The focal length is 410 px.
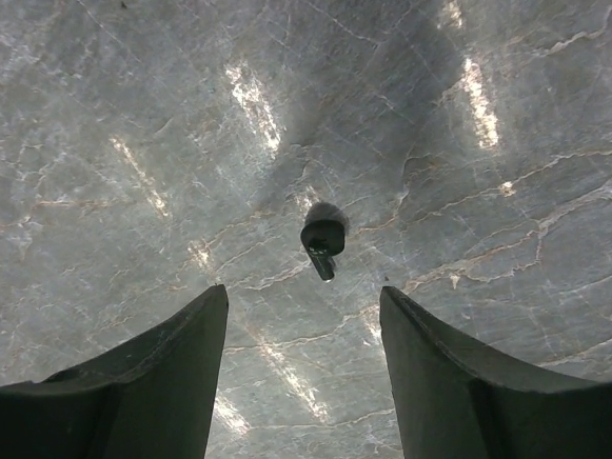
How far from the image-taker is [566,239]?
156 millimetres

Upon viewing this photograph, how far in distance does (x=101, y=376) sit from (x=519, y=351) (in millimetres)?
183

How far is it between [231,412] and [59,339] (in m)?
0.11

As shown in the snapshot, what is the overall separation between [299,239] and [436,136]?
6.9 centimetres

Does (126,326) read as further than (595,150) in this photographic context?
Yes

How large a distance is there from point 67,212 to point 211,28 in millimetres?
112

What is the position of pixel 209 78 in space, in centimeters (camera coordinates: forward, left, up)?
(14.6, 3.4, 5.3)

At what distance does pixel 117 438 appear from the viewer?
0.06 m

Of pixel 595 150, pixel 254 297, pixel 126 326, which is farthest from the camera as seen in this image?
pixel 126 326

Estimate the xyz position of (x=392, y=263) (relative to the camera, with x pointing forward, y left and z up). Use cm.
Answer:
(17.6, -3.7, -1.5)

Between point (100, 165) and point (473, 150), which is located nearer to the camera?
point (473, 150)

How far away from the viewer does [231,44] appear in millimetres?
139

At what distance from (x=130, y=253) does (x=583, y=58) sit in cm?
19.5

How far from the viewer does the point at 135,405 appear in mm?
68

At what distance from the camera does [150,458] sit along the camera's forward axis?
74mm

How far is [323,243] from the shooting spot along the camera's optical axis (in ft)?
0.53

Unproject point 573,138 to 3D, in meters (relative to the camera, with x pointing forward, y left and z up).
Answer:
(0.136, -0.090, 0.031)

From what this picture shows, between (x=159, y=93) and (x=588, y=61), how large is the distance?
142 millimetres

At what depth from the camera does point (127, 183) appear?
0.578 feet

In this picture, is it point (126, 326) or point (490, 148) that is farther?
point (126, 326)

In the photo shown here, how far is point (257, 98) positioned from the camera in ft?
0.48

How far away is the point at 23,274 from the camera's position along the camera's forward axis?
0.719ft

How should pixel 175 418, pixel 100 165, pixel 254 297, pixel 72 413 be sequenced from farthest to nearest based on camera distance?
pixel 254 297 → pixel 100 165 → pixel 175 418 → pixel 72 413
